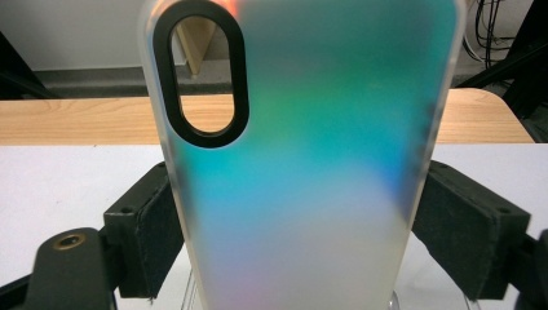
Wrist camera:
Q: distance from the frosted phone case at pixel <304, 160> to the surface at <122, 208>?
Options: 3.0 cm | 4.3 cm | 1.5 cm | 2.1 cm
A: 4.3 cm
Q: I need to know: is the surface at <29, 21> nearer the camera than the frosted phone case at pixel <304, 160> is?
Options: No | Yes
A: No
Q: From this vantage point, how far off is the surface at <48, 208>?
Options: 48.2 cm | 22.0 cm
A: 22.0 cm
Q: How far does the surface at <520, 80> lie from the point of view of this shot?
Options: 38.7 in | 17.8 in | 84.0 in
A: 38.7 in
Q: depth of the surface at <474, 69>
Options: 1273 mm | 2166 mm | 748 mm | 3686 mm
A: 1273 mm
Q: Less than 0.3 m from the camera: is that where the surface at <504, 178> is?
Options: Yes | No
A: Yes
